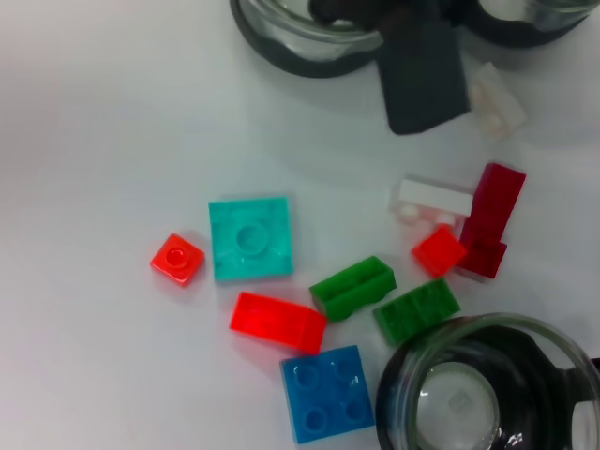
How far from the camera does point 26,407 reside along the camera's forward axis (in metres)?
0.206

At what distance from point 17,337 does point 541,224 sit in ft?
0.722

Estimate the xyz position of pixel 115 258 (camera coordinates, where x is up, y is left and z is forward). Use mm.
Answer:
(-12, 74, 223)

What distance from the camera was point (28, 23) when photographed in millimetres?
239

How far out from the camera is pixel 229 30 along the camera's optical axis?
25.4 centimetres

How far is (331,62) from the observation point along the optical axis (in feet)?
0.787

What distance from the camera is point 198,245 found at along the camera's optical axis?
229mm

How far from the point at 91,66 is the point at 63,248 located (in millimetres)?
78

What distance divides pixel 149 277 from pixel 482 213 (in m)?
0.140

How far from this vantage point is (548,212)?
258mm

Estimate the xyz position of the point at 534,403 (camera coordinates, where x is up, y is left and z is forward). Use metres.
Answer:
(-0.068, -0.089, 0.222)

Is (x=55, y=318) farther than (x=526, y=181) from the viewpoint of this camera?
No

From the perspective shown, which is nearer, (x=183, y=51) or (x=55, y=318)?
(x=55, y=318)

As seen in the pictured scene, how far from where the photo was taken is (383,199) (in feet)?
0.809

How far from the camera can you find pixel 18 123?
22.9cm
